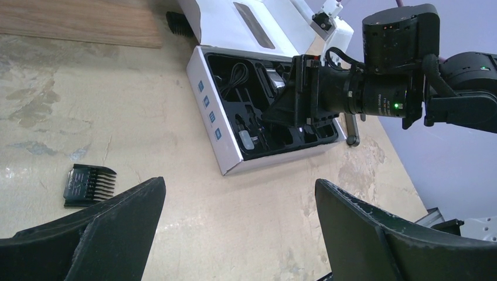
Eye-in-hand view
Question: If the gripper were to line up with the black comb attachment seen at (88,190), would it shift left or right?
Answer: left

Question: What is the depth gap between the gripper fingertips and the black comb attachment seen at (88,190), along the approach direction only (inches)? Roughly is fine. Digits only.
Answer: 3

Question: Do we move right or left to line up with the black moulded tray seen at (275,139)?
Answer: right

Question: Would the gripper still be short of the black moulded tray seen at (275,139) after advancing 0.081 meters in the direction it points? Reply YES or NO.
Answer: YES

